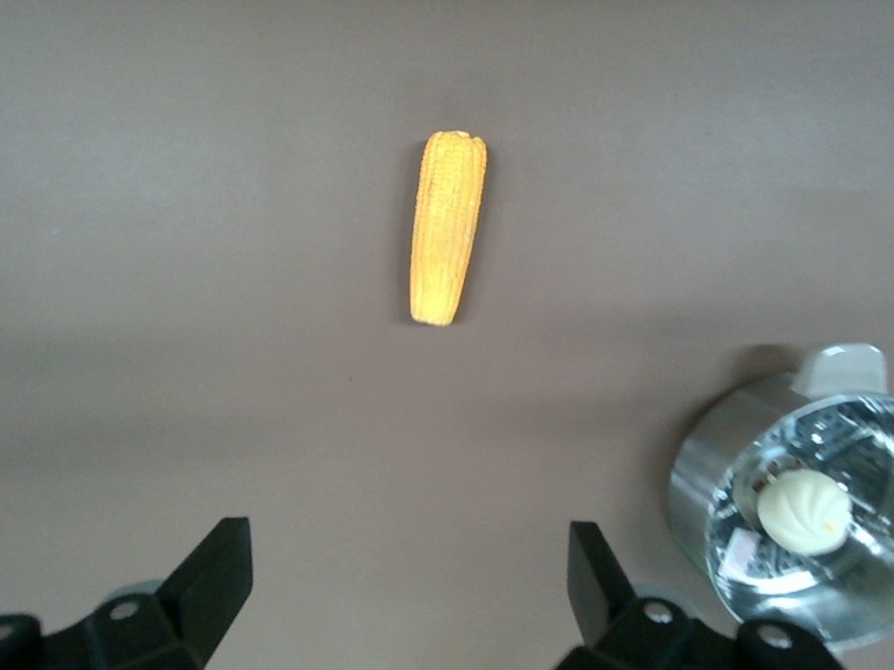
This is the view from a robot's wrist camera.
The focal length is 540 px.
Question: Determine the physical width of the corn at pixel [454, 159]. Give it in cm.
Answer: 4.8 cm or so.

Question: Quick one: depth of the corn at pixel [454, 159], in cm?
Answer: Roughly 41.4 cm from the viewpoint.

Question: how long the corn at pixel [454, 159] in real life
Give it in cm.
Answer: About 15.4 cm.

